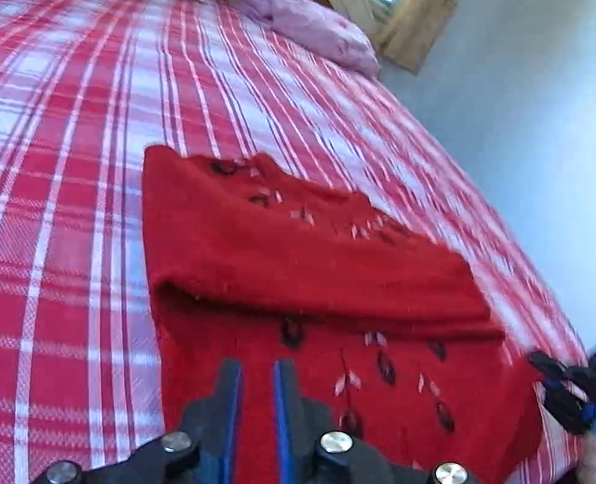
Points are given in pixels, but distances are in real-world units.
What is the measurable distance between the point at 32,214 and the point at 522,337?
65.5cm

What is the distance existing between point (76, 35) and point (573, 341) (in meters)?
1.217

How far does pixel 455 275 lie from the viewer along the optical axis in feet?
1.493

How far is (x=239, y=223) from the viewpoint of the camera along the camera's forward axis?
1.055ft

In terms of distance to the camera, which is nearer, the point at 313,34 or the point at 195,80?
the point at 195,80

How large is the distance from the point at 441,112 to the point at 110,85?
86.67 inches

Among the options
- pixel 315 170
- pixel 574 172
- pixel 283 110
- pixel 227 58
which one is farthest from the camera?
pixel 574 172

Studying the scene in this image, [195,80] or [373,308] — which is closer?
[373,308]

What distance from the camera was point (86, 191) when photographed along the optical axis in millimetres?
279

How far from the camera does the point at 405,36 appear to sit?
68.06 inches

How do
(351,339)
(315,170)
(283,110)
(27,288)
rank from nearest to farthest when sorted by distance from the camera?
(27,288)
(351,339)
(315,170)
(283,110)

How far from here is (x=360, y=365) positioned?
0.925 ft

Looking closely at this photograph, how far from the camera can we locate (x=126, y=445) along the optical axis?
0.527 ft

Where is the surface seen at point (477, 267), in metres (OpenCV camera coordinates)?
(0.315, 0.039, 0.603)

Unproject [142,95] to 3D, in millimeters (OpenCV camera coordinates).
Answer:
(-199, -198, 439)

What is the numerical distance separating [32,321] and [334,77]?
3.726 ft

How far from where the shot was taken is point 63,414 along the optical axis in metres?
0.154

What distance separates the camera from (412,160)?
86.5 cm

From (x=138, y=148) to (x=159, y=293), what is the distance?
19.2 cm

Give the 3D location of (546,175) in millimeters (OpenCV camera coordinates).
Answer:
(1276, -368, 1599)

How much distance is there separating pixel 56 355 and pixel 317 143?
1.670 ft

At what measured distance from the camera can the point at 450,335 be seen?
36.4cm

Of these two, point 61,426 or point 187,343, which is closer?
point 61,426
